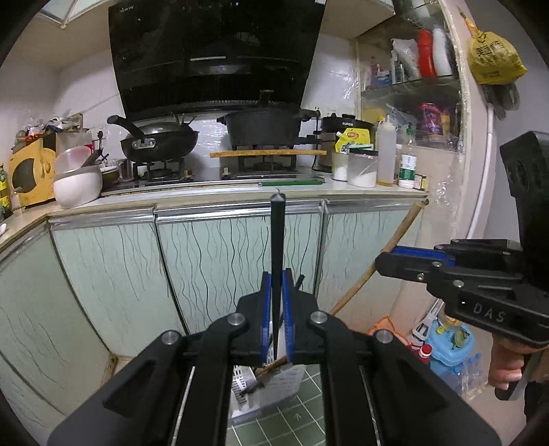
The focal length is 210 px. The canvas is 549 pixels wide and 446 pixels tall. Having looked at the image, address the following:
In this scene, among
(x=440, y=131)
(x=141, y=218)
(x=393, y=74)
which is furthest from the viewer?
(x=393, y=74)

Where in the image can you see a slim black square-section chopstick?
[276, 247]

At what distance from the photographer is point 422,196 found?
2.050 ft

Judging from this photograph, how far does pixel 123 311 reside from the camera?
0.557 meters

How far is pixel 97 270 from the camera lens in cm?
48.7

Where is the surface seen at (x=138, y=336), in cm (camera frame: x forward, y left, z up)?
(60.9, 52.5, -41.9)

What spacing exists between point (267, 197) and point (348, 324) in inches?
24.18

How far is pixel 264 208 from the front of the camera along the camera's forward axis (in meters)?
0.531

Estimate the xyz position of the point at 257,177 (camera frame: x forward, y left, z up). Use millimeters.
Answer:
(631, 51, 151)

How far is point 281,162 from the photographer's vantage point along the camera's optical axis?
2.700 feet

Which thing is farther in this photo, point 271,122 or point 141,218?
point 271,122

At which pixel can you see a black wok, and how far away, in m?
(161, 141), 0.579 m

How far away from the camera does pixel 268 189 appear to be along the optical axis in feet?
1.757

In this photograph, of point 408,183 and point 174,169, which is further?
point 174,169

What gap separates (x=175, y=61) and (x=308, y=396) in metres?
1.177

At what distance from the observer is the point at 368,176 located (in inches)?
23.78

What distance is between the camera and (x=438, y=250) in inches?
4.84

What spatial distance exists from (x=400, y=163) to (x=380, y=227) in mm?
272

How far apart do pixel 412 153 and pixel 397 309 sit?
2.233ft
